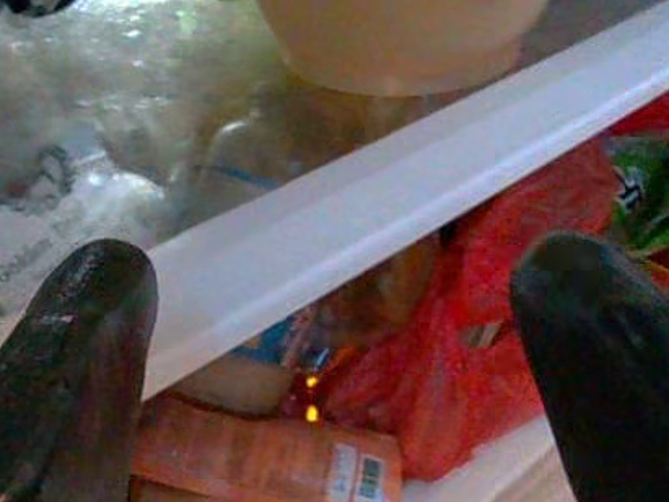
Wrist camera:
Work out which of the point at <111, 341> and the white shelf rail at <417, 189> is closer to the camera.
The point at <111, 341>
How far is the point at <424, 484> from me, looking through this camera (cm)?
Around 35.8 cm
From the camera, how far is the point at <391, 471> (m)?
Around 0.326 m
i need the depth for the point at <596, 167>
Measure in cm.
Around 35.8 cm
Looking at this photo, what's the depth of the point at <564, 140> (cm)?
Around 21.6 cm
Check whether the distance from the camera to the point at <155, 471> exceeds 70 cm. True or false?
False
